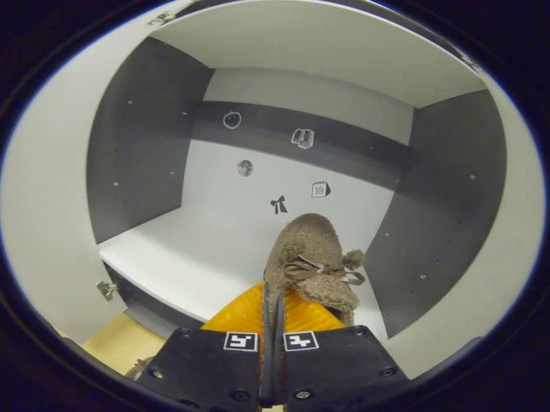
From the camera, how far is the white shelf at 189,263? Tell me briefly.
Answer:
In this image, the depth of the white shelf at 189,263 is roughly 26.6 cm.
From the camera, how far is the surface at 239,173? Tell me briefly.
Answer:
In this image, the depth of the surface at 239,173 is roughly 39.8 cm.
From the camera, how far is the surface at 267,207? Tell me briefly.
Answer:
In this image, the depth of the surface at 267,207 is roughly 41.0 cm.
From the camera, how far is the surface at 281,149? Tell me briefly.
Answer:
In this image, the depth of the surface at 281,149 is roughly 36.5 cm.
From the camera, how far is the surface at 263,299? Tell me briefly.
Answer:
In this image, the depth of the surface at 263,299 is roughly 11.0 cm.
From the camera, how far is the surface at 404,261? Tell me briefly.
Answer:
In this image, the depth of the surface at 404,261 is roughly 22.4 cm.
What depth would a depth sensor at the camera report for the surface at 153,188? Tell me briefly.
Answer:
The estimated depth of the surface at 153,188 from the camera is 32.3 cm.
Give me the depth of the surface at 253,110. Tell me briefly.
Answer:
The range from the camera to the surface at 253,110 is 34.6 cm.
